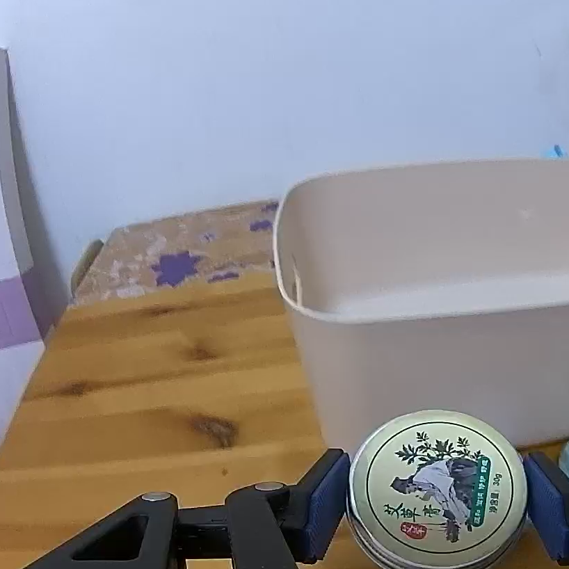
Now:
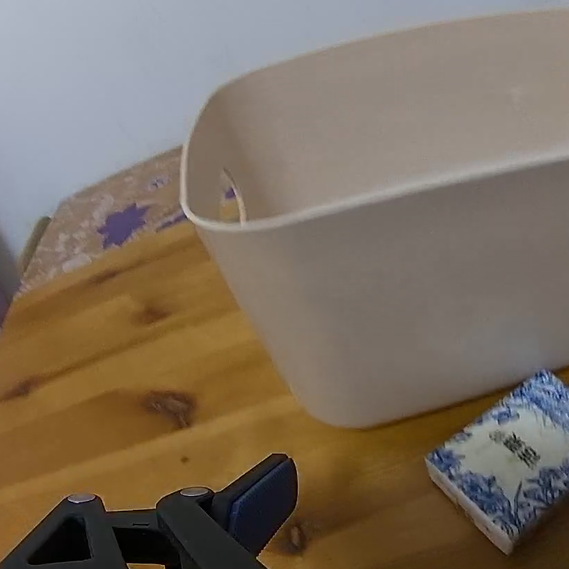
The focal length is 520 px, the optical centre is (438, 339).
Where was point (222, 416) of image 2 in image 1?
[259, 444]
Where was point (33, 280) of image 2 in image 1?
[87, 296]
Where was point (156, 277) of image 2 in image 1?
[207, 323]
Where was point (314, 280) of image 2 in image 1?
[367, 359]
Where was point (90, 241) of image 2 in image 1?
[143, 274]
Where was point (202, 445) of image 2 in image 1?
[241, 463]
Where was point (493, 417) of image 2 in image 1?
hidden
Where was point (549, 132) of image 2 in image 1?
[548, 259]
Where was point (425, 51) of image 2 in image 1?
[458, 182]
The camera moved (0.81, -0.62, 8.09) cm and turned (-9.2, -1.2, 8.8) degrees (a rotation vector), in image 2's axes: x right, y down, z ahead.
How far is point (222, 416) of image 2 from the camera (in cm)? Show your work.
Same point in image 1: (259, 444)
Lens distortion: too large to triangulate
Depth by eye: about 24.1 cm
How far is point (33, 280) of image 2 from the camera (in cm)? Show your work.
Same point in image 1: (87, 296)
Lens distortion: too large to triangulate
Depth by eye: about 37.2 cm
